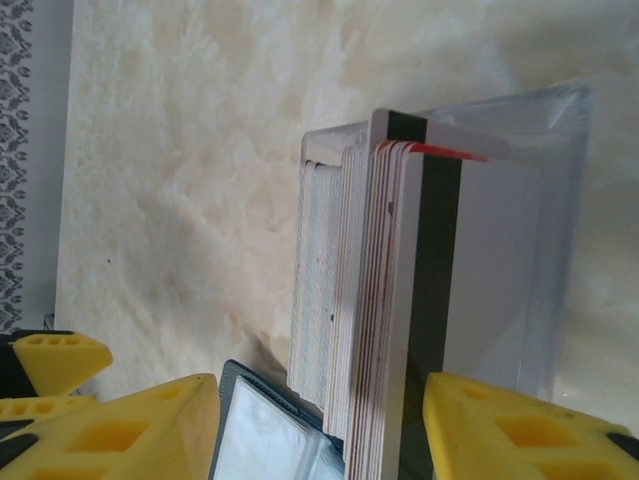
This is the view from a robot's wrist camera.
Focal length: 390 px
[INFO] depth of the racked credit cards at 359,300 (centimeters): 9.7
[INFO] TCP aim correction toward the racked credit cards at 359,300 (centimeters; positive means left and up): -0.9, 1.8
